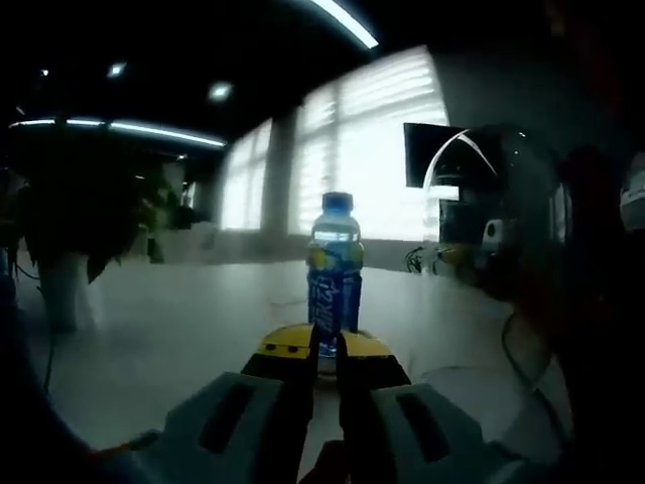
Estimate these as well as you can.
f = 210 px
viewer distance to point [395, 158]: 1.65m
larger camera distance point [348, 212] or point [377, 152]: Point [377, 152]
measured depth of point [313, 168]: 2.33m
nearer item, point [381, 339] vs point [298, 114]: Point [381, 339]
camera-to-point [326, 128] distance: 2.24m
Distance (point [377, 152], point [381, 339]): 1.74m
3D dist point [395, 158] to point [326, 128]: 1.02m
